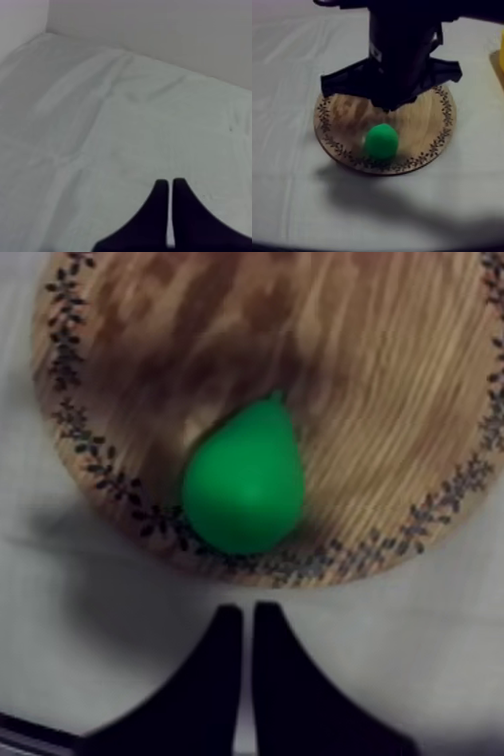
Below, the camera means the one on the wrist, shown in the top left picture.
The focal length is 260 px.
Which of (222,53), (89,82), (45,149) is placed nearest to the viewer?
(45,149)

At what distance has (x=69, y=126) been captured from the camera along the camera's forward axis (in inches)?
16.40

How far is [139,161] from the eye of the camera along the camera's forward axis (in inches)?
15.13

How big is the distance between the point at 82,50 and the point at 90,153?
33.9 centimetres

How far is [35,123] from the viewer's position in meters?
0.407

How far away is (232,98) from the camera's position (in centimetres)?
58.9

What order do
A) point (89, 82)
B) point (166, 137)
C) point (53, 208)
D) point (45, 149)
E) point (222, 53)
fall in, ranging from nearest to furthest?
1. point (53, 208)
2. point (45, 149)
3. point (166, 137)
4. point (89, 82)
5. point (222, 53)

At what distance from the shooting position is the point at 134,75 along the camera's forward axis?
57.3 cm

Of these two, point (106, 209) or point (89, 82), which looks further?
point (89, 82)

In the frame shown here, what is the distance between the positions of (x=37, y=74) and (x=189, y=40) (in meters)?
0.377

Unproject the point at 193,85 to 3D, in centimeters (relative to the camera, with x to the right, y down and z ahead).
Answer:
(15.9, -9.7, 59.9)

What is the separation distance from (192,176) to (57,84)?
0.308m

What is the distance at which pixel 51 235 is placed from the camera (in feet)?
0.884

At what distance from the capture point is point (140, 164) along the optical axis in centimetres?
37.9

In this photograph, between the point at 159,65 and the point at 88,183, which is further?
the point at 159,65

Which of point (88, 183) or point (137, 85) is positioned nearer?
point (88, 183)

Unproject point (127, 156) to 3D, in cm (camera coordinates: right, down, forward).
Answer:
(0.2, 4.6, 39.0)

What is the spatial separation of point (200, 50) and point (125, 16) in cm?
21.1

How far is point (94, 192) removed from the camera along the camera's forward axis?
1.076 feet

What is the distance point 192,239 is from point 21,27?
0.634 metres

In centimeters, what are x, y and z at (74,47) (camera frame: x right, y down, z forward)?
(-13.3, -19.6, 62.8)

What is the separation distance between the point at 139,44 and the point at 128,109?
0.841ft

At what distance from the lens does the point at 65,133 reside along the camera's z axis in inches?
15.86
